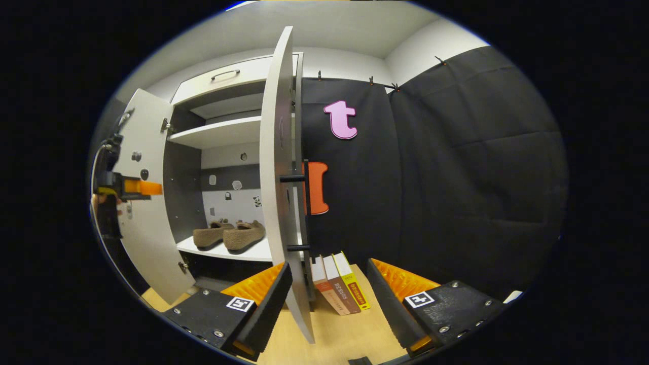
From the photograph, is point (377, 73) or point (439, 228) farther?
point (377, 73)

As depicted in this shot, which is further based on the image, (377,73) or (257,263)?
(377,73)

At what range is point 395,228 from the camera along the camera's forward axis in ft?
2.884

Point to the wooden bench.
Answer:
[334, 334]

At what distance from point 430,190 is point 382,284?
0.820 metres

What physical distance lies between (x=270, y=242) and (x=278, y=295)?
0.243ft

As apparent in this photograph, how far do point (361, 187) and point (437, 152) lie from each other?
18.86 inches

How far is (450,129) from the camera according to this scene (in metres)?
0.590

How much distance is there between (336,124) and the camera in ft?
2.838

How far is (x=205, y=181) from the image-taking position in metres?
0.650

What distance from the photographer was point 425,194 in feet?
2.498

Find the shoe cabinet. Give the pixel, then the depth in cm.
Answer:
(222, 134), 48.7 cm

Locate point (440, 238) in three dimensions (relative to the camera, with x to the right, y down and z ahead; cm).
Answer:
(57.8, 29.7, 62.7)

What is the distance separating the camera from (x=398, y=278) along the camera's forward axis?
3.83 inches

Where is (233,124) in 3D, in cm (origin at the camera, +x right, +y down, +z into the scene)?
(-28.8, -22.1, 41.7)

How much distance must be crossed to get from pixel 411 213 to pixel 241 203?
0.917 meters

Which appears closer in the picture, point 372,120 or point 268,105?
point 268,105

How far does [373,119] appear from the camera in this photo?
908mm

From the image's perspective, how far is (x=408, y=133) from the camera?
0.880 meters
